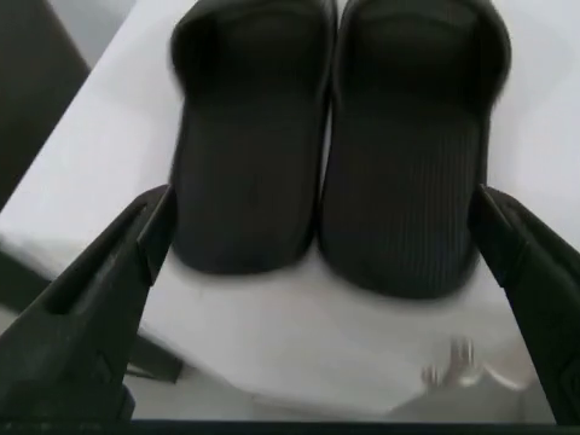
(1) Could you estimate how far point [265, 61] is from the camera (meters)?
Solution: 0.250 m.
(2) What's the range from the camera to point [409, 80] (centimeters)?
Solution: 23.6 cm.
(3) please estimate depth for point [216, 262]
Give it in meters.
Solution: 0.224 m.
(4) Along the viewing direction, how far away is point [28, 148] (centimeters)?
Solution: 46.8 cm.
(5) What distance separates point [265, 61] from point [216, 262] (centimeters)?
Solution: 13.0 cm.
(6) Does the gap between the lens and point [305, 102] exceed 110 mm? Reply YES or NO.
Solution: YES.
